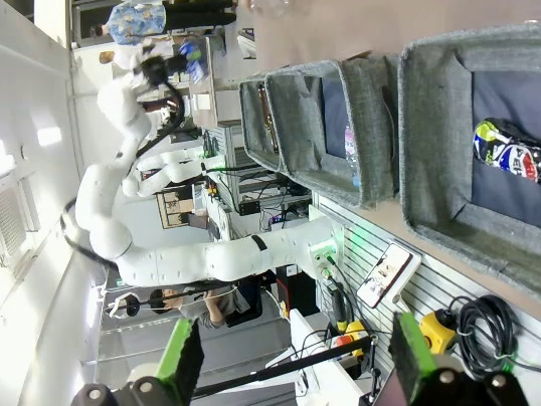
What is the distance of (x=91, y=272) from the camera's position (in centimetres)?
475.7

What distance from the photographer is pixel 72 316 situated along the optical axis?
362.6 centimetres

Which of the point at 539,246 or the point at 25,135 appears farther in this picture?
the point at 25,135

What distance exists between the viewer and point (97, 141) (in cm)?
524.2

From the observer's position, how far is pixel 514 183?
32.9 cm

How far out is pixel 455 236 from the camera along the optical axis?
377mm

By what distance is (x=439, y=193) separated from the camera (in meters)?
0.414

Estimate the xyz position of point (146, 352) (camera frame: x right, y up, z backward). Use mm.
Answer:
(-1428, -1671, -3691)

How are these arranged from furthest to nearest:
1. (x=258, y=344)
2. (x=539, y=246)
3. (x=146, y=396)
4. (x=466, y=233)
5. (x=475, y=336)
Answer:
1. (x=258, y=344)
2. (x=475, y=336)
3. (x=466, y=233)
4. (x=539, y=246)
5. (x=146, y=396)

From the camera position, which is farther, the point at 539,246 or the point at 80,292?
the point at 80,292

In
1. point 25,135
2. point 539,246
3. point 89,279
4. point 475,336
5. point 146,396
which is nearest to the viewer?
point 146,396

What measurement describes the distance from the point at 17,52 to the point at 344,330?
161.67 inches

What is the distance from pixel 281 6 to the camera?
761 mm

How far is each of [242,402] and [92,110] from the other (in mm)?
4665

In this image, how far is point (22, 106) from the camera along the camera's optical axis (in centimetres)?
314.0

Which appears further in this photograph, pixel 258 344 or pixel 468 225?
pixel 258 344

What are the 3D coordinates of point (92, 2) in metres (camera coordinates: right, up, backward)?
(-2.735, 3.063, -4.432)

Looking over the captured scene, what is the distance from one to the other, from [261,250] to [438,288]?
1.697 feet

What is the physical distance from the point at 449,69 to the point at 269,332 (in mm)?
4101

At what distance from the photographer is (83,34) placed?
15.132 feet

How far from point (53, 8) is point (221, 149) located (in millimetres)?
3935

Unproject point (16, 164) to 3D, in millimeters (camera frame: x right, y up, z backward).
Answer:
(-2471, 403, -2892)

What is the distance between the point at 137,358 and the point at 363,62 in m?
4.037
